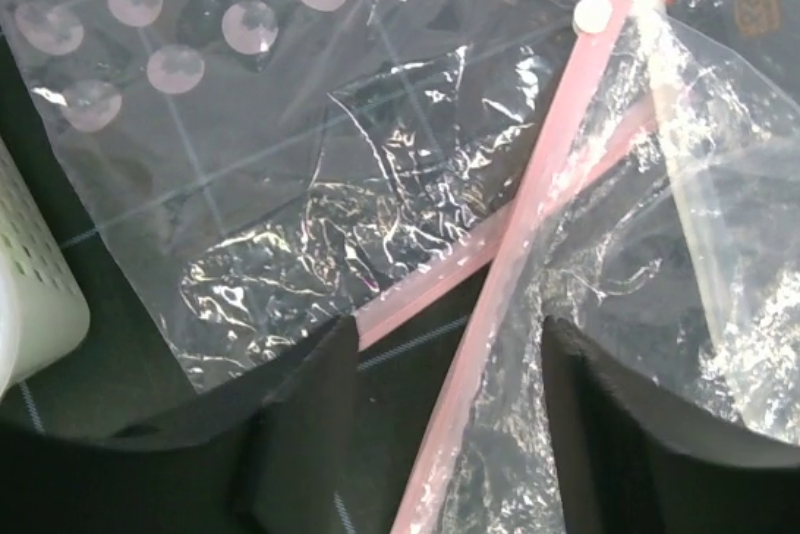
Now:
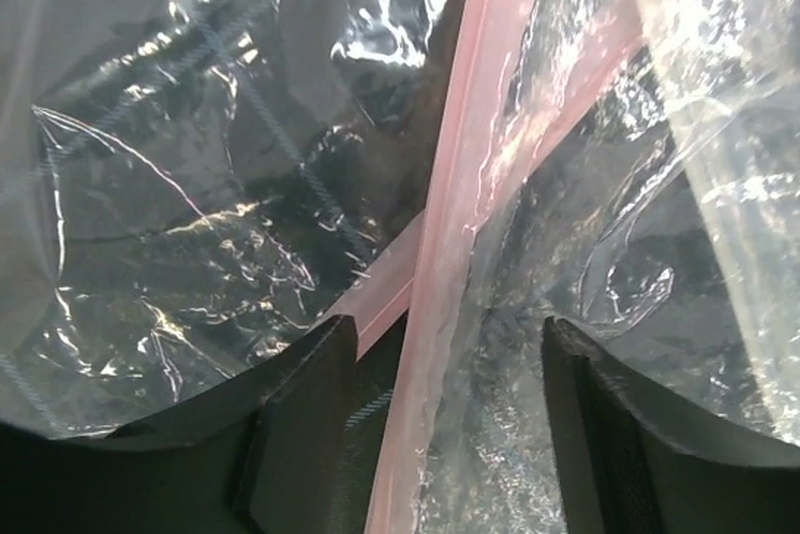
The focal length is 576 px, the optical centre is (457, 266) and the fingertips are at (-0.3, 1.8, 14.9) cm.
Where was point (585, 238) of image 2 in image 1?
[612, 228]
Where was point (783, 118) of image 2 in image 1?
[738, 176]
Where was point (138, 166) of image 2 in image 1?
[364, 139]
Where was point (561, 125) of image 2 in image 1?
[603, 160]
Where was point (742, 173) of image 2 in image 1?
[708, 201]
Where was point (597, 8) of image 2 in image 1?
[631, 99]
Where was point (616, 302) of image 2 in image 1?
[624, 271]
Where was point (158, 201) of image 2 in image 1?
[365, 163]
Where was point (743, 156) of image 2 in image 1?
[709, 191]
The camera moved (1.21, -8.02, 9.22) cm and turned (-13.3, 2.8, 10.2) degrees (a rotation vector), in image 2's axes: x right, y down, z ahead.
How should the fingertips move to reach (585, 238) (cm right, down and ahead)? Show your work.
Same point in image 1: (612, 228)
Lens distortion: small
Corrected for the turn = (612, 228) rotated by (13.3, -2.8, -10.2) degrees = (567, 65)
Shift in y = 65 - 238 = -173 px
Pixels from centre = 65 - 266 = -201 px
Depth = (focal length * move down - pixels from centre * move ahead) / shift = (576 * (-8.02) - (-201) * 9.22) / (-173) = (-4619.52 - (-1853.22)) / (-173) = -2766.3 / (-173) = 16.0 cm
Right of the camera = (x - centre x) * depth / focal length = (585 - 457) * 16.0 / 576 = 3.6 cm
Down from the camera = (y - centre y) * depth / focal length = (238 - 266) * 16.0 / 576 = -0.8 cm
From the fingertips = (right, down, depth) - fingertips = (3.6, -0.8, 16.0) - (-0.3, 1.8, 14.9) = (3.9, -2.6, 1.1) cm
Would closing now pinch that exact spot? no
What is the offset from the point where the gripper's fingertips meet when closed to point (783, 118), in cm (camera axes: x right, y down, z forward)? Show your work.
Same point in image 1: (738, 176)
Lens distortion: small
Corrected for the turn = (738, 176) rotated by (13.3, -2.8, -10.2) degrees = (690, -15)
Shift in y = -15 - 118 = -133 px
Pixels from centre = -15 - 266 = -281 px
Depth = (focal length * move down - pixels from centre * move ahead) / shift = (576 * (-8.02) - (-281) * 9.22) / (-133) = (-4619.52 - (-2590.82)) / (-133) = -2028.7 / (-133) = 15.3 cm
Right of the camera = (x - centre x) * depth / focal length = (783 - 457) * 15.3 / 576 = 8.7 cm
Down from the camera = (y - centre y) * depth / focal length = (118 - 266) * 15.3 / 576 = -3.9 cm
From the fingertips = (right, down, depth) - fingertips = (8.7, -3.9, 15.3) - (-0.3, 1.8, 14.9) = (9.0, -5.7, 0.4) cm
Would closing now pinch that exact spot? no
